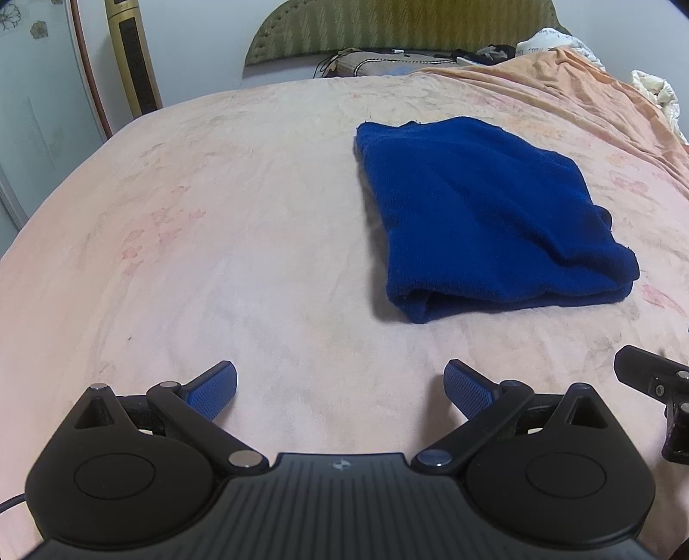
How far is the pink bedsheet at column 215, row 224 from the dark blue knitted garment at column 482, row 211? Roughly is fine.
22 cm.
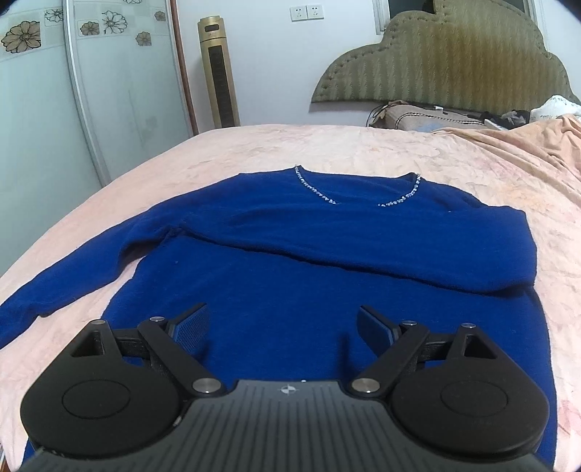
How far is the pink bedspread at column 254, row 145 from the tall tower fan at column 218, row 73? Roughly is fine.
82 cm.
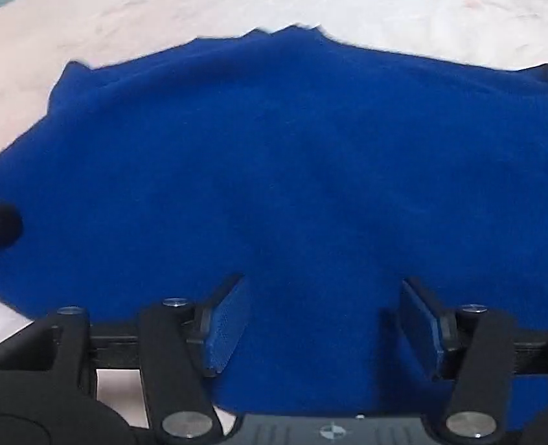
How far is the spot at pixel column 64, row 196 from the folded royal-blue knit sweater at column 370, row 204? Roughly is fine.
15 cm.
